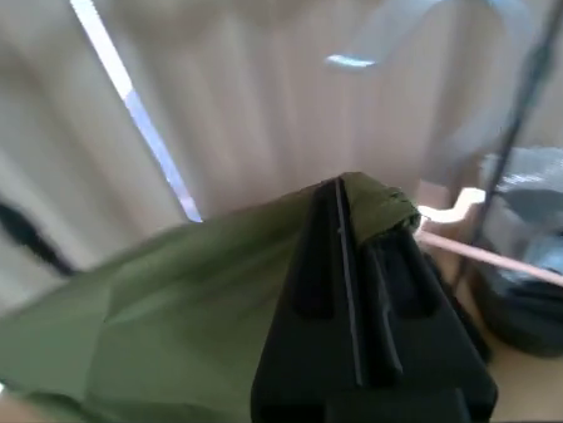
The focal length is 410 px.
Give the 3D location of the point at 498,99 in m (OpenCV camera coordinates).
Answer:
(0.555, -0.287, 1.000)

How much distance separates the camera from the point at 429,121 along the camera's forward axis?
0.96 m

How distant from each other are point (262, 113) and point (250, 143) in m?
0.07

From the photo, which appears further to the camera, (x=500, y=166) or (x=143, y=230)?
(x=143, y=230)

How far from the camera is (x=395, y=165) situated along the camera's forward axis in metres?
1.06

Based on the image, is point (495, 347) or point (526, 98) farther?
point (495, 347)

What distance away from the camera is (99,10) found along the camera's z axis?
596 mm

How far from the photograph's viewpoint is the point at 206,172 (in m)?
0.90

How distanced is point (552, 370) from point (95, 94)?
1.22m

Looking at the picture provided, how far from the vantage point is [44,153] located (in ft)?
2.46

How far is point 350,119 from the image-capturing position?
0.90 meters

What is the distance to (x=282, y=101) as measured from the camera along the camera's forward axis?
0.82 metres

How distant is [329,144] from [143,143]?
1.296 feet

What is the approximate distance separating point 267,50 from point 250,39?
43mm

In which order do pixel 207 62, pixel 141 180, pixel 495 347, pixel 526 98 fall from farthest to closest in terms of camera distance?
pixel 495 347
pixel 141 180
pixel 207 62
pixel 526 98

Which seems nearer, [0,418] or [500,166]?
[500,166]

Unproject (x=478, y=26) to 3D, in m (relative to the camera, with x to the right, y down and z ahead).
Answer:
(0.402, -0.378, 0.801)

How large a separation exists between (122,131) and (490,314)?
98.7 cm

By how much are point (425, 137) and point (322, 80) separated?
0.35m

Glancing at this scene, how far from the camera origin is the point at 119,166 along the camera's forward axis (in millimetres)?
821

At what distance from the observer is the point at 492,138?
1.10 meters

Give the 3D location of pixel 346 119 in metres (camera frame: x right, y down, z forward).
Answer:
(0.143, -0.202, 0.891)

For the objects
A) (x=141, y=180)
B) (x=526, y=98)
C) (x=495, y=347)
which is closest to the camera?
(x=526, y=98)
